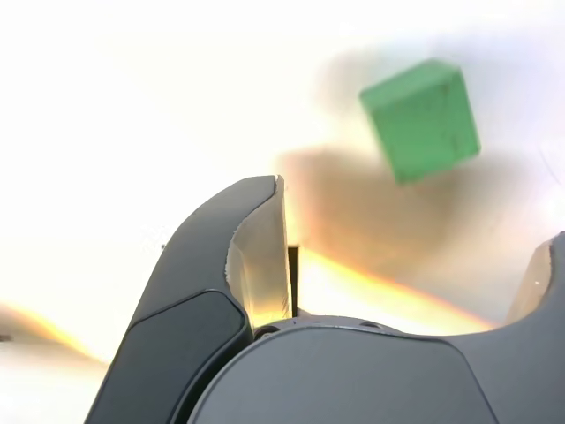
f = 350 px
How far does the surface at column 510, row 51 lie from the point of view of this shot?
The surface at column 510, row 51 sits about 16.7 centimeters away.

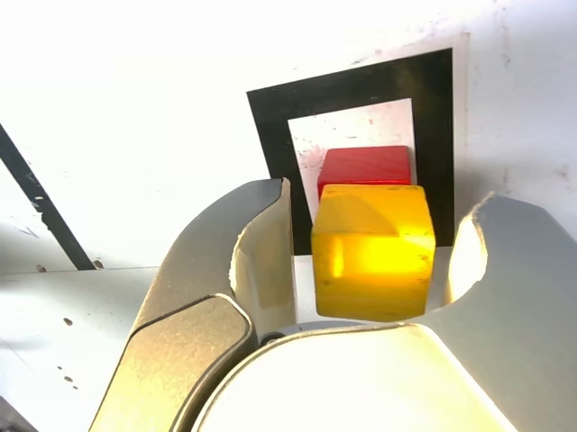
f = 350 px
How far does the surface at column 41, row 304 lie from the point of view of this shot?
The surface at column 41, row 304 sits about 33.3 centimeters away.

